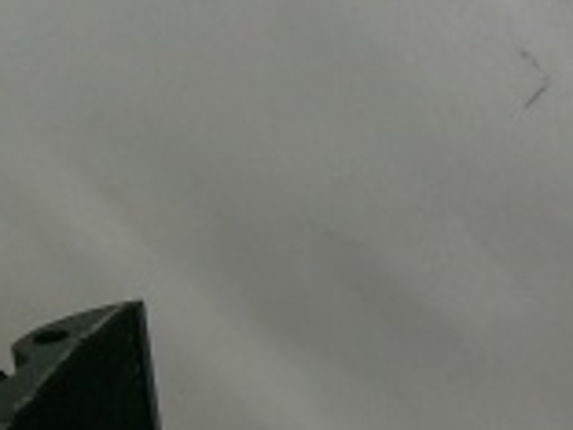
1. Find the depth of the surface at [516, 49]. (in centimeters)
Measured from the camera, the surface at [516, 49] is 12 centimeters away.
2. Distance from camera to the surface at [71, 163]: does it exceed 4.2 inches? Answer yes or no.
Yes
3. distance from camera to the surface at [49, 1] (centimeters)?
The surface at [49, 1] sits 13 centimeters from the camera.
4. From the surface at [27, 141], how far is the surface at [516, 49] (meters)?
In the real scene, the surface at [27, 141] and the surface at [516, 49] are separated by 0.08 meters, point to point.
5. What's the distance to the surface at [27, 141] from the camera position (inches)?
The surface at [27, 141] is at a depth of 5 inches.
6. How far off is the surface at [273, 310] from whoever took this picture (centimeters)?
The range from the camera to the surface at [273, 310] is 13 centimeters.
